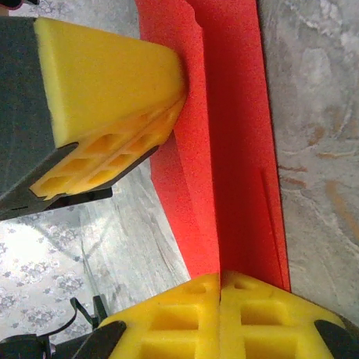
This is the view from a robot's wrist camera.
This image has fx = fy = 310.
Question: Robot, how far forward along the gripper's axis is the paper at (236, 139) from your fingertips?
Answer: Close to 15 mm.

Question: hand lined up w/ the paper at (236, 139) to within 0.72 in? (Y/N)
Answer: N

